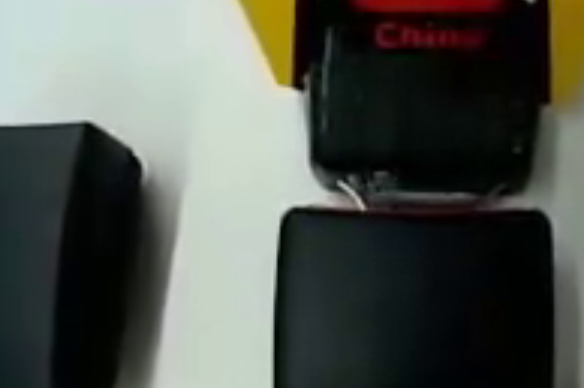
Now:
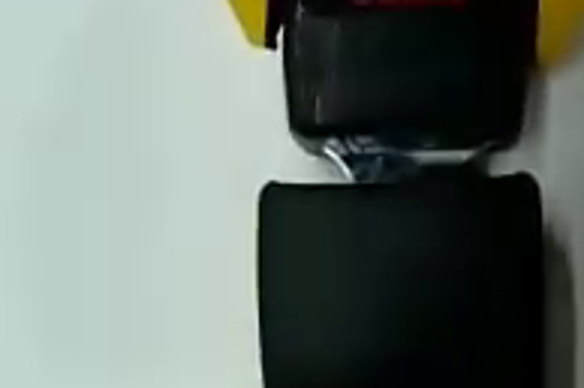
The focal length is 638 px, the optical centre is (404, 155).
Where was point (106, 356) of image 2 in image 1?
out of view
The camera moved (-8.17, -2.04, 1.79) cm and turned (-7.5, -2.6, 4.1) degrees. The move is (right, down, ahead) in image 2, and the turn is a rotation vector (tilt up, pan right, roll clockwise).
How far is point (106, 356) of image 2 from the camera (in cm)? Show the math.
Match in image 1: out of view, so can't triangulate
Depth by eye ≈ 13.5 cm
